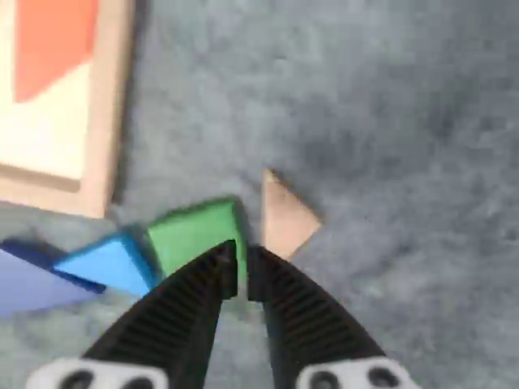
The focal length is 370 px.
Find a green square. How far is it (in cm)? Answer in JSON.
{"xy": [194, 234], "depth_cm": 15.2}
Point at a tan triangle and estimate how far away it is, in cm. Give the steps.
Pixel: (283, 214)
Edges: (260, 229), (295, 195)
Size in pixels = sqrt((295 - 260)^2 + (229 - 195)^2) = 49 px
Physical size ≈ 2.1 cm
Depth = focal length * physical size / size in pixels = 370 * 2.1 / 49 = 15.9 cm
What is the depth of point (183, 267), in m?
0.109
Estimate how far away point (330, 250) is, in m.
0.165
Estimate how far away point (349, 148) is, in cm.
14.9
